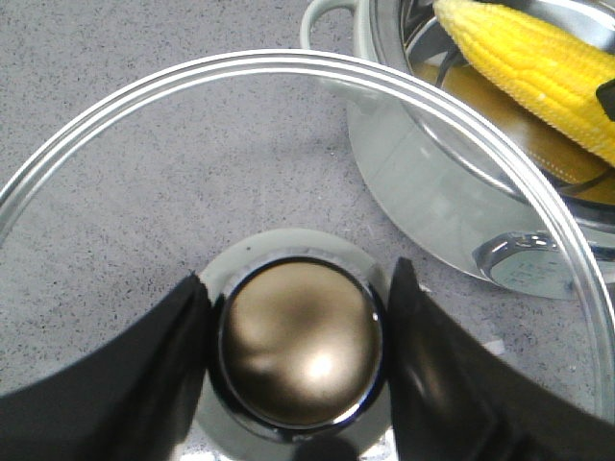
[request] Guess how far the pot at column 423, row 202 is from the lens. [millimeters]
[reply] It's 261mm away.
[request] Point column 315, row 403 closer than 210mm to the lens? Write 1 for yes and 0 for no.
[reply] 1
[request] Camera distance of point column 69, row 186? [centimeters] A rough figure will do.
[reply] Somewhere near 36cm.
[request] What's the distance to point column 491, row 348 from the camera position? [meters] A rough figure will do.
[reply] I'd say 0.31m.
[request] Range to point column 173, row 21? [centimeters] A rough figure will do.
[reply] Somewhere near 41cm.
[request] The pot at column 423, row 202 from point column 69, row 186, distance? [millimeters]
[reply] roughly 266mm
